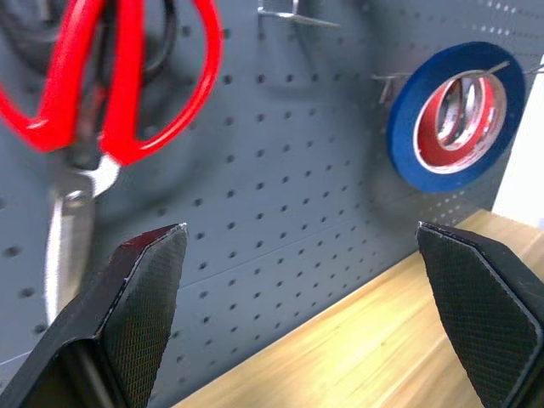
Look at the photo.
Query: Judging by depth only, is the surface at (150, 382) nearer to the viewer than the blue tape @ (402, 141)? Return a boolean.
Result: true
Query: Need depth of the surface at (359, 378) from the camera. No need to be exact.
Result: 28 cm
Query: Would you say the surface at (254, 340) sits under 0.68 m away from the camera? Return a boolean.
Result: true
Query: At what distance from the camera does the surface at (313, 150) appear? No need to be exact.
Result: 26 cm
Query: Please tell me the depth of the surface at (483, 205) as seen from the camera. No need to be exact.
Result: 56 cm
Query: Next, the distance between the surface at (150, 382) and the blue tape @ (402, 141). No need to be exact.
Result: 26 cm
